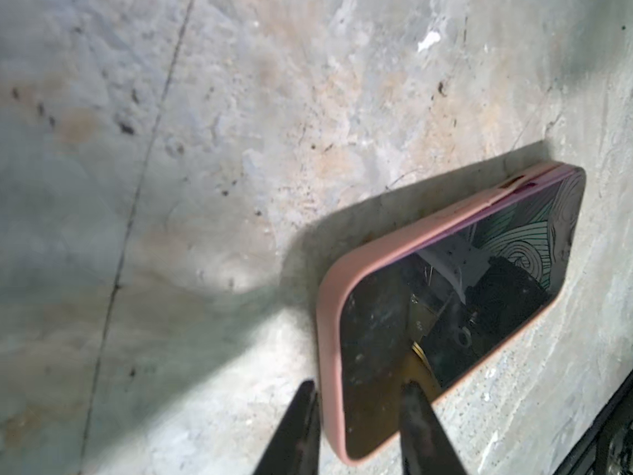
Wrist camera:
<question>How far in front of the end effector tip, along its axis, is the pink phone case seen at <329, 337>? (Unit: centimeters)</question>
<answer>1.8</answer>
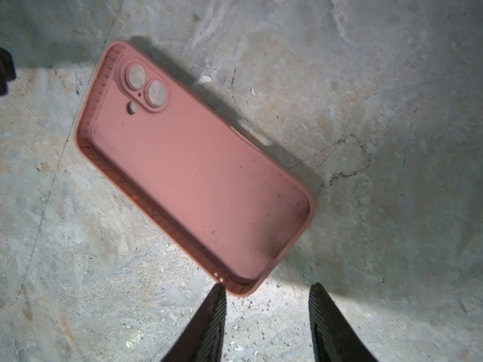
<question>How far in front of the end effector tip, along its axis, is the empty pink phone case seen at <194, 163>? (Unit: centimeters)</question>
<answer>5.5</answer>
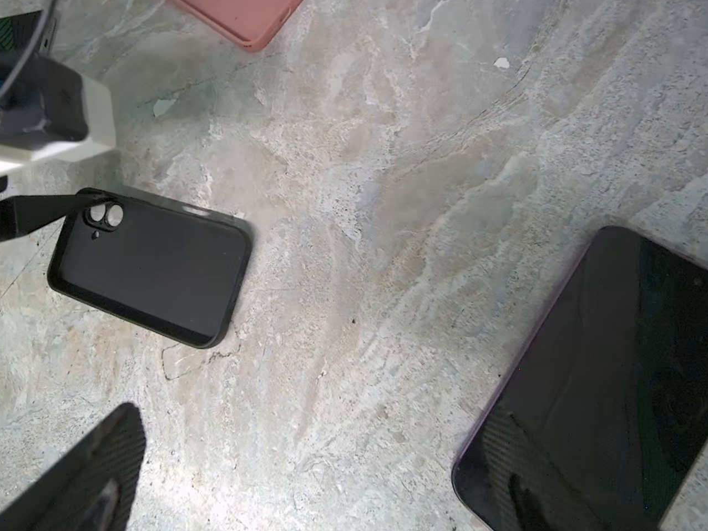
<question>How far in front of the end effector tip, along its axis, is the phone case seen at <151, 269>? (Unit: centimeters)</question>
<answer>15.5</answer>
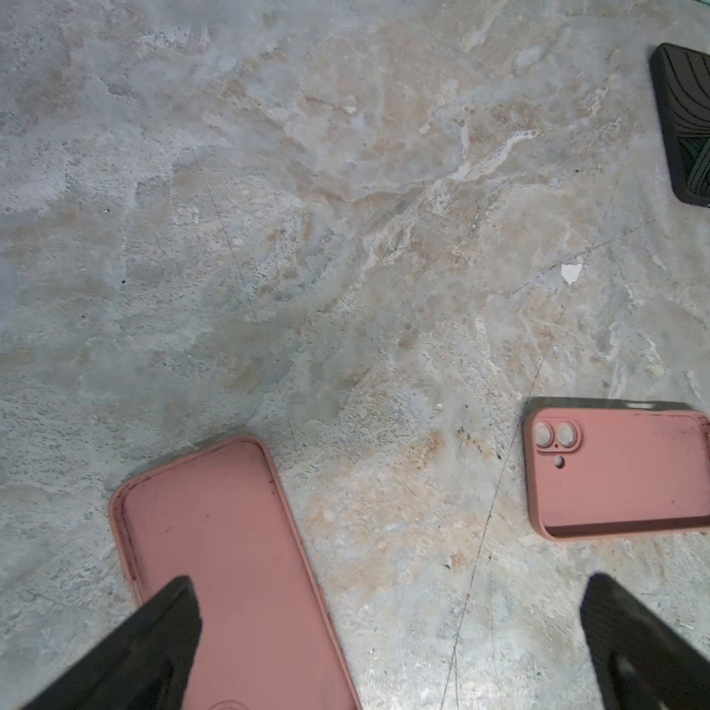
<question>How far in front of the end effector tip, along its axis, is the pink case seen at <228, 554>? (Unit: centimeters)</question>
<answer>7.6</answer>
